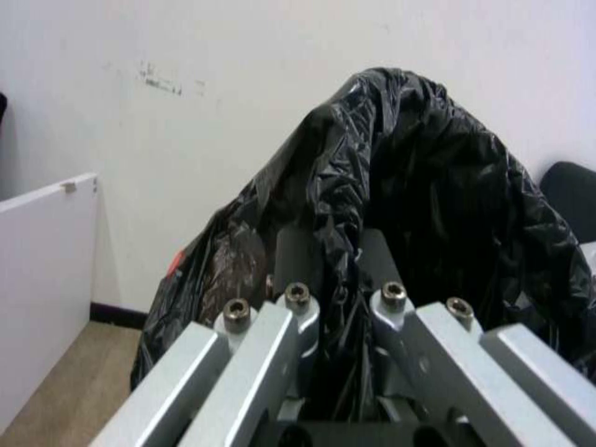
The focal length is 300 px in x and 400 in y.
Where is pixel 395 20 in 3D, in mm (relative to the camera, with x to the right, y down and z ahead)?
(330, -505, 1006)

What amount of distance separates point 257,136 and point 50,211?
588mm

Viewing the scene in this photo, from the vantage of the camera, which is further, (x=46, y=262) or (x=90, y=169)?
(x=90, y=169)

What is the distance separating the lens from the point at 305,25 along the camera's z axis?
38.57 inches

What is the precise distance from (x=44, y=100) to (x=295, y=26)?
0.798m

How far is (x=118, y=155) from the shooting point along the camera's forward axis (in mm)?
980

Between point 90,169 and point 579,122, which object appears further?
point 579,122

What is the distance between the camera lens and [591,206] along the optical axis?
3.845ft

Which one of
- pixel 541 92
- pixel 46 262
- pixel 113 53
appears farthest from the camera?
pixel 541 92

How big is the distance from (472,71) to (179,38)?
100.2 cm

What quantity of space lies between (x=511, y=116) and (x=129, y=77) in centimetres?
134.1

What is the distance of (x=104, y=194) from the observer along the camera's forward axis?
3.261 ft

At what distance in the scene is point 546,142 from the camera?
1.158 metres

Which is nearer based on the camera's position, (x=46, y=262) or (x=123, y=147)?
(x=46, y=262)

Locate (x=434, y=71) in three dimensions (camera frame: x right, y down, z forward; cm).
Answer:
(48.4, -39.7, 105.5)

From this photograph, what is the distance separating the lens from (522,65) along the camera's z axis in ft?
3.542

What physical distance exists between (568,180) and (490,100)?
42.4 centimetres

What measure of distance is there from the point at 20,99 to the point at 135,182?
36.2cm

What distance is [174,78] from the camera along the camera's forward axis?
0.964 metres

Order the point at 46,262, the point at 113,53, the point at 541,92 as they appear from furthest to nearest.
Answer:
the point at 541,92 → the point at 113,53 → the point at 46,262

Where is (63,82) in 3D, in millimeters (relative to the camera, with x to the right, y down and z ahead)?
(-717, -322, 922)

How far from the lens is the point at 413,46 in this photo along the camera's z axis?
1.031 meters

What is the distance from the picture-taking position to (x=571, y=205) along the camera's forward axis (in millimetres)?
1187
